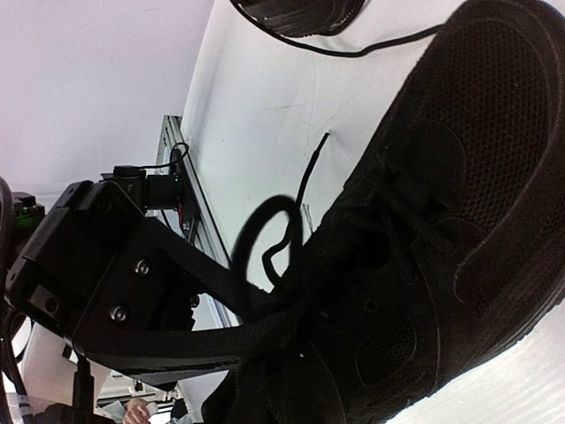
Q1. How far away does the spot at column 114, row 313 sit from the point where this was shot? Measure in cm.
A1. 9.9 cm

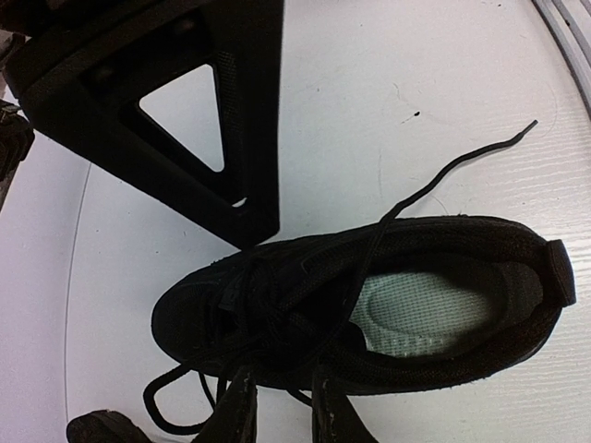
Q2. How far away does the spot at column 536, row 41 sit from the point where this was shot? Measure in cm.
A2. 17.2 cm

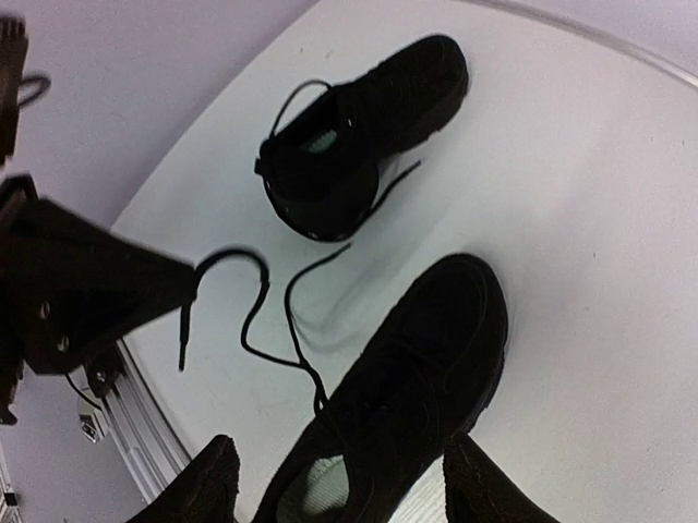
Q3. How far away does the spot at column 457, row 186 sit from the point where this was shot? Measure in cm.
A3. 35.8 cm

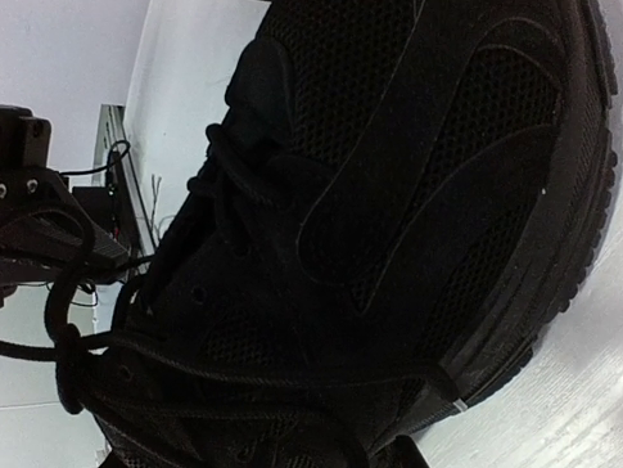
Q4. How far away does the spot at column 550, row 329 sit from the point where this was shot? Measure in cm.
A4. 11.0 cm

